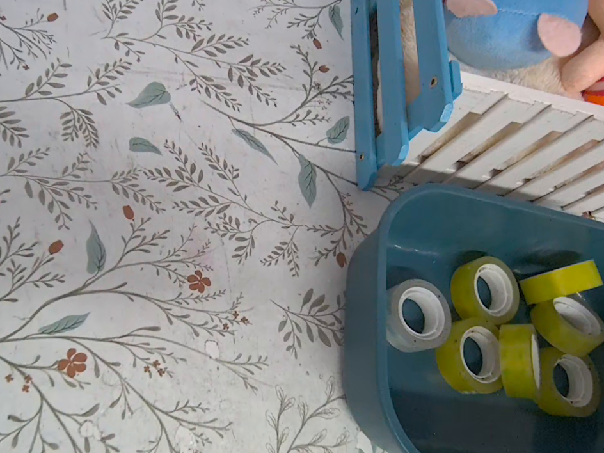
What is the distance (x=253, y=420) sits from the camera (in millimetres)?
259

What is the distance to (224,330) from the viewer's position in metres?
0.27

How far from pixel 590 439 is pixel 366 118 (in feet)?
0.92

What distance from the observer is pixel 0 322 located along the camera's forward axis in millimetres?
221

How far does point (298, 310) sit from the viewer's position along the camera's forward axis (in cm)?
29.7

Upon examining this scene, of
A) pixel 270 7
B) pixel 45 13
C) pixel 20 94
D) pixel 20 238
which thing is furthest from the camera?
pixel 270 7

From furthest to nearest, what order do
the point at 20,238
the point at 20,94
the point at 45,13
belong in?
the point at 45,13, the point at 20,94, the point at 20,238

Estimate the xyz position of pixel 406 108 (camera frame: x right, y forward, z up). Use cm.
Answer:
(6.7, 31.5, 7.4)

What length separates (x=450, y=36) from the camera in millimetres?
336

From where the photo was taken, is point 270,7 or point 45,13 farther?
point 270,7

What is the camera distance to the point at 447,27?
0.33m

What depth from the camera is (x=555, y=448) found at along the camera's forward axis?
1.068 ft

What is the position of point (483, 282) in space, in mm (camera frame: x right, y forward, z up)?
(137, 356, -43)

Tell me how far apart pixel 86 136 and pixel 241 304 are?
0.487 feet

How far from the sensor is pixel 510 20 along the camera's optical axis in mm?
316

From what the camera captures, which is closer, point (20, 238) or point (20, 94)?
point (20, 238)

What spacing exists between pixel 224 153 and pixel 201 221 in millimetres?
53

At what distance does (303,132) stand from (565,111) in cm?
16.9

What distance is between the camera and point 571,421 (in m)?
0.34

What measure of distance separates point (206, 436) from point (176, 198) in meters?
0.14

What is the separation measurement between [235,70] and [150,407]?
0.780ft

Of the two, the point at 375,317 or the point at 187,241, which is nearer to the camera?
the point at 375,317

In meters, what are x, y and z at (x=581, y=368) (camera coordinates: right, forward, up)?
(0.203, 0.346, -0.101)
